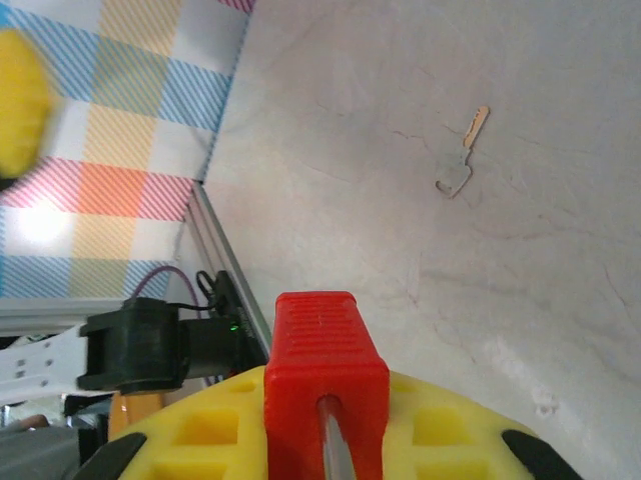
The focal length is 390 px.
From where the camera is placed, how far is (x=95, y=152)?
1.835 feet

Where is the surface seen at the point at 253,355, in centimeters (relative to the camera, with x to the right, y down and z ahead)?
(-6.4, 11.9, 40.9)

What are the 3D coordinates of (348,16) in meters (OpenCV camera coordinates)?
(0.027, -0.186, 0.323)

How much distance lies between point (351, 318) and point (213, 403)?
0.108 feet

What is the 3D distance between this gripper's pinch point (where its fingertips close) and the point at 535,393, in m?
0.137

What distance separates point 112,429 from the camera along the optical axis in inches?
29.37

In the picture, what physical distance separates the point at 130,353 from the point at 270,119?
27.2 cm

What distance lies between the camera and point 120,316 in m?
0.357

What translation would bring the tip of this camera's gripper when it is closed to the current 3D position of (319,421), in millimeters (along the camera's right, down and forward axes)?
(-1, -5, -28)

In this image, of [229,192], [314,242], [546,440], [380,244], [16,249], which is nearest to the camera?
[546,440]

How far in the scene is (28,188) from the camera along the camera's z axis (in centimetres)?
54.8

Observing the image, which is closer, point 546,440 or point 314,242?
point 546,440

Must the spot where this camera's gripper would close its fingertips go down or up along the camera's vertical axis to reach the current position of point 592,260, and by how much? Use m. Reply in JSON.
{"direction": "up", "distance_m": 0.027}

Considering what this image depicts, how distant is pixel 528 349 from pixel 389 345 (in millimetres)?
93

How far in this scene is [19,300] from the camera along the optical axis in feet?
2.005

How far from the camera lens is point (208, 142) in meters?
0.623

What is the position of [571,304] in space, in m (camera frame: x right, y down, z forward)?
(0.111, 0.028, 0.170)

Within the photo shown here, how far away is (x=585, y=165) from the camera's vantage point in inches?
6.66

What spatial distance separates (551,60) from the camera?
0.604 feet

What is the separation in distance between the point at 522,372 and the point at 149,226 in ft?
2.025

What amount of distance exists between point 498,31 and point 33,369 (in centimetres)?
44.9

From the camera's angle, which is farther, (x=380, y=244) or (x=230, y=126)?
(x=230, y=126)

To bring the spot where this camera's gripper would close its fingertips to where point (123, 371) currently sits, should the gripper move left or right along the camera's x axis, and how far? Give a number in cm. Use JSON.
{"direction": "left", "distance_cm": 16.7}

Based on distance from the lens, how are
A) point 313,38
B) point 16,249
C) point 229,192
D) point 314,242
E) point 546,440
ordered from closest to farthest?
point 546,440
point 314,242
point 313,38
point 229,192
point 16,249

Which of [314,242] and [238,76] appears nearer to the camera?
[314,242]

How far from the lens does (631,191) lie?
0.155 metres
